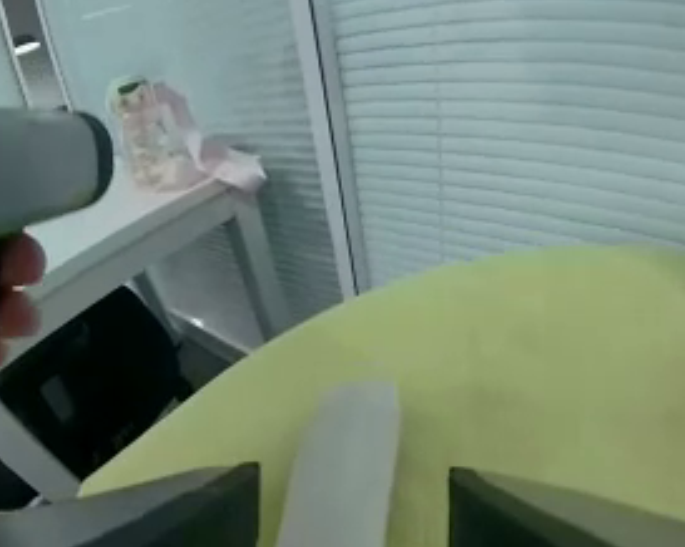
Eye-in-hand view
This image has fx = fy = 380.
### Compare the spot at 63,84 with the spot at 553,405: which one is closer to the camera?
The spot at 553,405

### Compare the spot at 558,134 with the spot at 144,156: which one is closer to the camera?
The spot at 558,134

### Compare the spot at 678,435 with the spot at 124,48: which one is closer to the camera?
The spot at 678,435

### Work out how far the spot at 678,435 is from the spot at 553,405. (in centimeters)
8.6 cm

### Say whether the spot at 179,89 is located less than 30 cm from the camera that shot this. Write 1 for yes and 0 for no.
0

### If I drew a straight line from the spot at 144,156 to the spot at 63,84, how long would it be? (in centimeters)
88.2 cm

